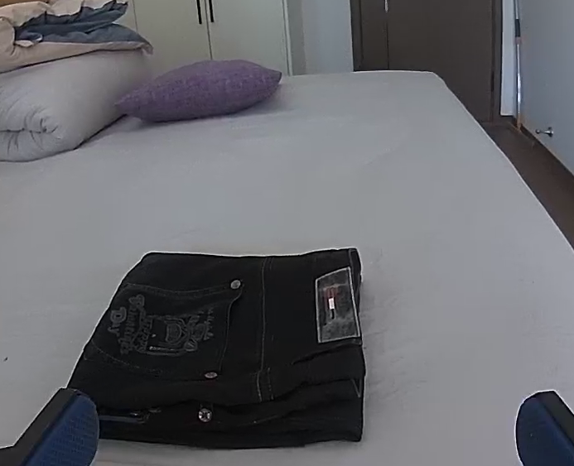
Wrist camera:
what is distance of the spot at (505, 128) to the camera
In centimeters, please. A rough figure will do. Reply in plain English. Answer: The distance between the lens and the spot at (505, 128) is 303 cm.
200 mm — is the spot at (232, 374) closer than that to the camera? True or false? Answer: False.
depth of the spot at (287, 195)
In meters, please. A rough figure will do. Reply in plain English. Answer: Looking through the camera, the spot at (287, 195) is about 0.78 m away.
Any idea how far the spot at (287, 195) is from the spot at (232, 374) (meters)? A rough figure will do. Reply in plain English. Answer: The segment joining the spot at (287, 195) and the spot at (232, 374) has a length of 0.40 m.
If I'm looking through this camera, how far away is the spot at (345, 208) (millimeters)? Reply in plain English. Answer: The spot at (345, 208) is at a depth of 721 mm.
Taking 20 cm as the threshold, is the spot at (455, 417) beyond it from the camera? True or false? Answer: True.
